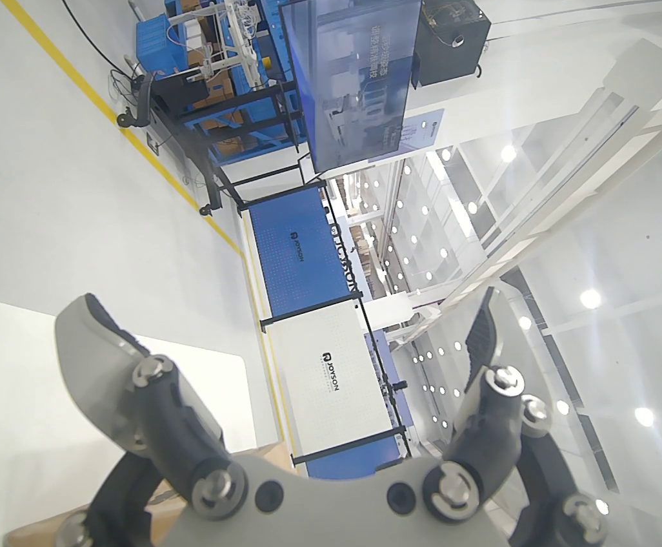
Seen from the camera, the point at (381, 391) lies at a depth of 298 cm.
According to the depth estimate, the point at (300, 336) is 324 cm from the camera.
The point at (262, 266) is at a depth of 356 cm.
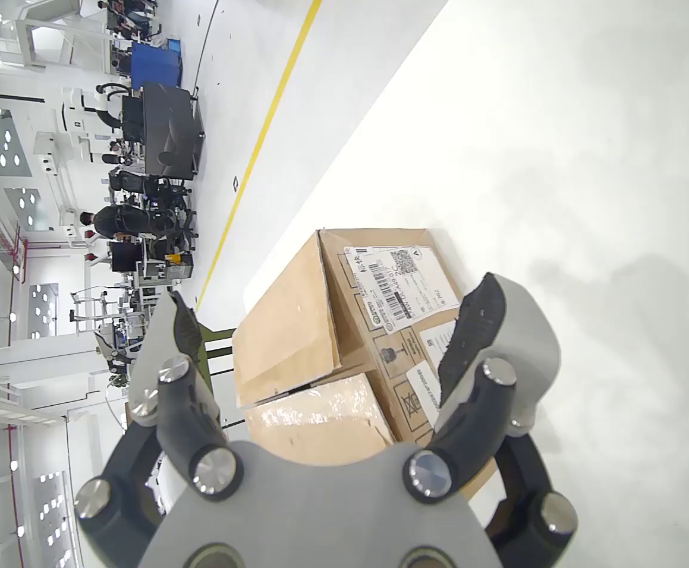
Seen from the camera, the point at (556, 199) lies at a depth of 24 cm.
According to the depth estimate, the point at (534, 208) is 26 cm from the camera.
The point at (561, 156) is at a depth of 23 cm.
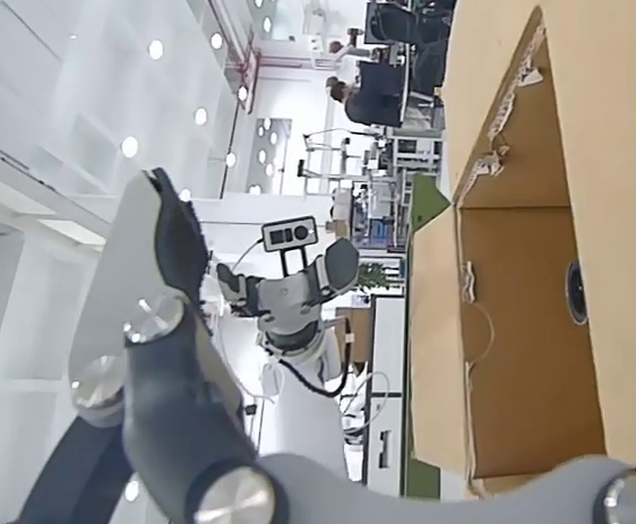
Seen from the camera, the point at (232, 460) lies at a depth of 7 cm.
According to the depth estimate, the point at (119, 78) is 592 cm from the camera.
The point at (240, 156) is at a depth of 756 cm.
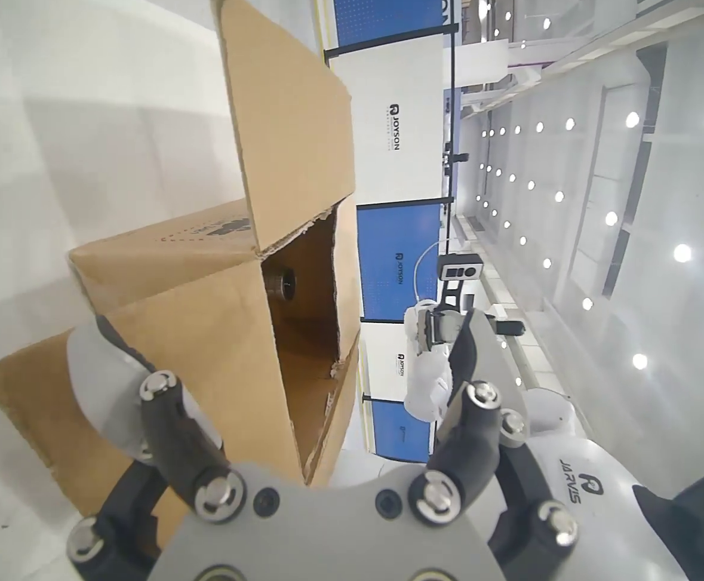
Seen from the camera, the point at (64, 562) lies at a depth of 16 cm.
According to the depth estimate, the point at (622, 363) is 446 cm from the camera.
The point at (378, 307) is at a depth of 370 cm.
